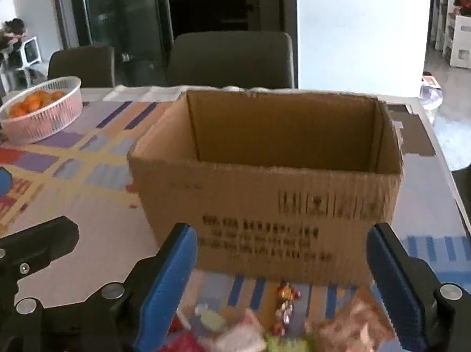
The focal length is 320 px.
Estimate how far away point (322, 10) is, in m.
1.33
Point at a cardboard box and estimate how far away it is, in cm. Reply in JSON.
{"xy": [281, 183], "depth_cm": 23.4}
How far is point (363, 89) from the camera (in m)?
1.49
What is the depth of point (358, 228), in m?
0.25
